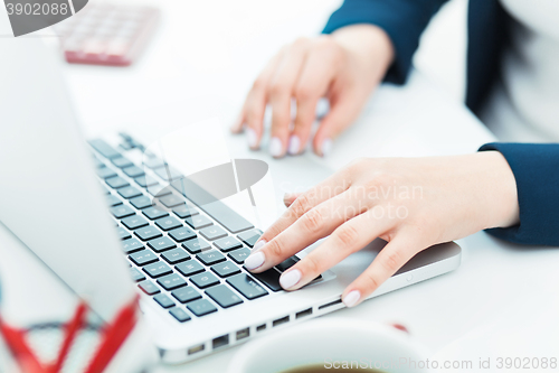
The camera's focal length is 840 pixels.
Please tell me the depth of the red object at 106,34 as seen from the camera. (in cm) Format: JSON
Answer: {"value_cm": 94}
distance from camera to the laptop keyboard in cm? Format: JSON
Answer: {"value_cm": 60}
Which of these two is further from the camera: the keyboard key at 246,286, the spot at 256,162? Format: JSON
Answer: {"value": "spot at 256,162"}
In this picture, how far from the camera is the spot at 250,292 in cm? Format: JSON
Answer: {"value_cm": 55}
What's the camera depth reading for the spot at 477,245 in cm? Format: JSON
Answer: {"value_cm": 63}
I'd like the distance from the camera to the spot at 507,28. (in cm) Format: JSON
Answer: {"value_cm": 89}
